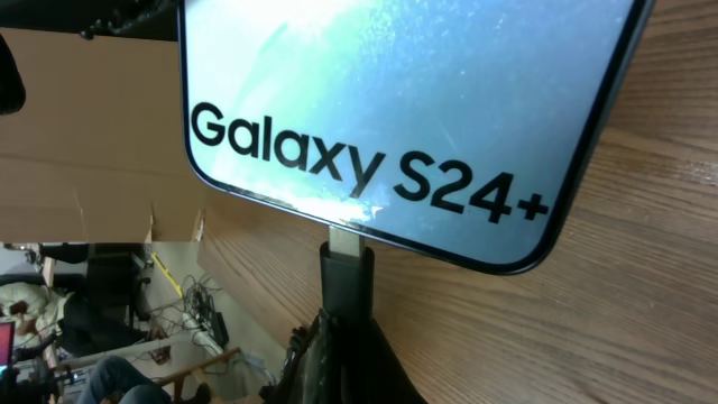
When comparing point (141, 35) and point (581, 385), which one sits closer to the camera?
point (141, 35)

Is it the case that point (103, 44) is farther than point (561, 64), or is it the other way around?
point (103, 44)

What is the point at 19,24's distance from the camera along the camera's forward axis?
0.074m

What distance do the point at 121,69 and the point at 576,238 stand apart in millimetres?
698

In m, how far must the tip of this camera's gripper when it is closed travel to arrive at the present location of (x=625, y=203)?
0.311

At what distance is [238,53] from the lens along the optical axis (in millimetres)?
66

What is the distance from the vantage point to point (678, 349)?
277 mm

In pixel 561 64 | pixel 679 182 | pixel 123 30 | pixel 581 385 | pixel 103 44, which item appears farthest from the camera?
pixel 103 44

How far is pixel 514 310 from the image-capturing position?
14.24 inches

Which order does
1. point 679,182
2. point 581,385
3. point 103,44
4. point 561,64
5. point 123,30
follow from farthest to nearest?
point 103,44 > point 581,385 > point 679,182 > point 123,30 > point 561,64

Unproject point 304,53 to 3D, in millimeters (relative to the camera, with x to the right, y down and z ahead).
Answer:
(-9, -25, 63)

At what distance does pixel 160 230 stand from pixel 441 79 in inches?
32.43

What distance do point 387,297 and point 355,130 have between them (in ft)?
1.415

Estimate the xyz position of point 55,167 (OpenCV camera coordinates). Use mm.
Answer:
(-500, -55, 601)

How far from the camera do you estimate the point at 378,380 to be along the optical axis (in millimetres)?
62

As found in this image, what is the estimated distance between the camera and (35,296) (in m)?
2.451

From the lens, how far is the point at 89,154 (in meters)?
0.623

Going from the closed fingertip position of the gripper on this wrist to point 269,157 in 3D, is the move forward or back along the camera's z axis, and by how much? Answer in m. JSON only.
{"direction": "back", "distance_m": 0.024}

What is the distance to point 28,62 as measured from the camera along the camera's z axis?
529mm

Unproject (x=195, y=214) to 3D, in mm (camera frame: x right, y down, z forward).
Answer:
(-350, 31, 795)

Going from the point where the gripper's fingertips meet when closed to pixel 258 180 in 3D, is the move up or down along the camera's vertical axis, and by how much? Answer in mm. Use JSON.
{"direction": "up", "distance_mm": 39}

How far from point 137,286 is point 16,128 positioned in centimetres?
279.4

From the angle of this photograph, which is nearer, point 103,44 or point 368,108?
point 368,108

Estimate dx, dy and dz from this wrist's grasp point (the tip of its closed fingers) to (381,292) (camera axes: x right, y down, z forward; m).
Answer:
(0.035, 0.085, 0.382)

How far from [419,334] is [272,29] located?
1.404 ft

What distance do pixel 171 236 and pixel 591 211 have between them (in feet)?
2.504

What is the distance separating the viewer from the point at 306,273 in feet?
1.901
